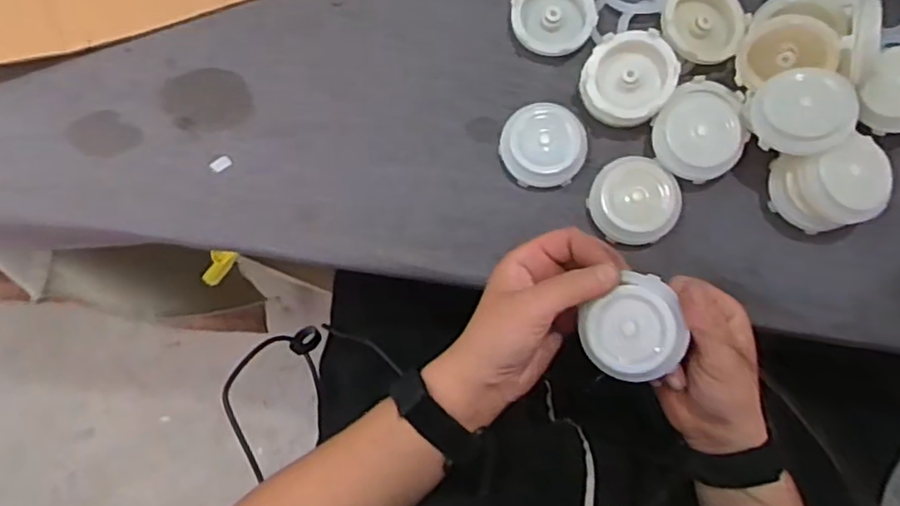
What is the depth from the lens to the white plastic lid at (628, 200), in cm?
43.8
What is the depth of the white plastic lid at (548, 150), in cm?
45.0
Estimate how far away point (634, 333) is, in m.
0.359
